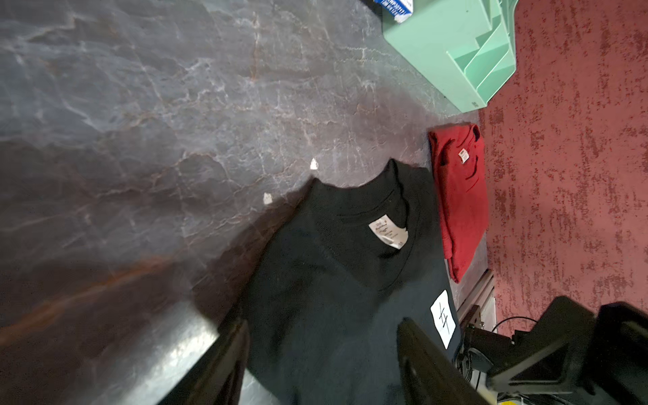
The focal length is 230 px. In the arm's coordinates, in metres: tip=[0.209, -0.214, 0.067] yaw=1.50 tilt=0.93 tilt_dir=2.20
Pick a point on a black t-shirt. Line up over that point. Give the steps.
Black t-shirt: pixel (334, 290)
Going straight down, the gripper lands at: (256, 298)
Gap right in the image ≈ 0.063 m
Gap up in the image ≈ -0.008 m, after correcting for the viewing angle (in raw pixels, the point is above the landing spot)
Image right, in the arm's axes = (cos(yaw), sin(yaw)) = (cos(1.50), sin(1.50)) = (0.071, 0.997)
Image up, in the arm's axes = (-sin(yaw), cos(yaw)) = (-0.997, 0.071)
Move = gap right × image right + gap up × image up = 0.063 × (0.071, 0.997) + (-0.008) × (-0.997, 0.071) = (0.012, 0.062) m
New position = tip + move = (0.209, -0.214) + (0.012, 0.062) = (0.221, -0.152) m
Distance to move = √(0.012² + 0.062²) = 0.063 m
Lined up already (within 0.02 m)? 0.063 ≥ 0.02, so no
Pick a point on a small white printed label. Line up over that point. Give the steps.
Small white printed label: pixel (390, 234)
Going straight down, the gripper lands at: (256, 298)
Gap right in the image ≈ 0.146 m
Gap up in the image ≈ 0.028 m
Image right, in the arm's axes = (cos(yaw), sin(yaw)) = (cos(1.50), sin(1.50)) = (0.071, 0.997)
Image up, in the arm's axes = (-sin(yaw), cos(yaw)) = (-0.997, 0.071)
Move = gap right × image right + gap up × image up = 0.146 × (0.071, 0.997) + 0.028 × (-0.997, 0.071) = (-0.018, 0.148) m
New position = tip + move = (0.209, -0.214) + (-0.018, 0.148) = (0.191, -0.066) m
Distance to move = √((-0.018)² + 0.148²) = 0.149 m
Lined up already (within 0.02 m)? 0.149 ≥ 0.02, so no
